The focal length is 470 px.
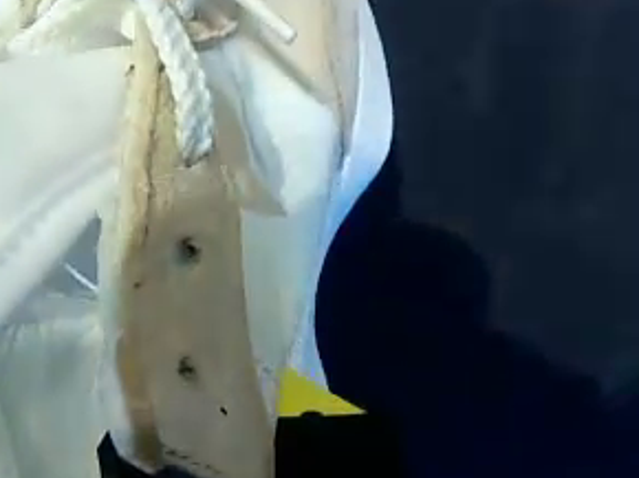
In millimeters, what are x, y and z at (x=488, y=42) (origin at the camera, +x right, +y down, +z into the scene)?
(103, -112, 245)

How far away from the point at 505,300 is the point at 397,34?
16.3 cm

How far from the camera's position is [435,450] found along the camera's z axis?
24.0 centimetres

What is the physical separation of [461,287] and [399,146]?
0.08 meters

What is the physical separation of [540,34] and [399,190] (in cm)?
13.5

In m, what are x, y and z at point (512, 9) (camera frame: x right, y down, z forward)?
(0.124, -0.136, 0.243)

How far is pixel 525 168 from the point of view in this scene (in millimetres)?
241

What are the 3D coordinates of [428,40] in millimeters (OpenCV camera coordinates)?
(66, -113, 248)

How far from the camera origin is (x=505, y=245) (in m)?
0.24

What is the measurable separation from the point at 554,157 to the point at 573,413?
0.15 m

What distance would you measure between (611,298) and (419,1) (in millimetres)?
210

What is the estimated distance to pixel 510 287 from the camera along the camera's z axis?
0.24m

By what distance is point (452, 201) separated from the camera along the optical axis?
245 mm

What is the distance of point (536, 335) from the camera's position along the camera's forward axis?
237 millimetres

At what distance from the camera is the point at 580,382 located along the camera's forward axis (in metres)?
0.23

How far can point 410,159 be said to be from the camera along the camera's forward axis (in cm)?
24.8

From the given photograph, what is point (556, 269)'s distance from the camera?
0.779 ft

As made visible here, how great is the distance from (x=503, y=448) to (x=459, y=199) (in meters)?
0.15
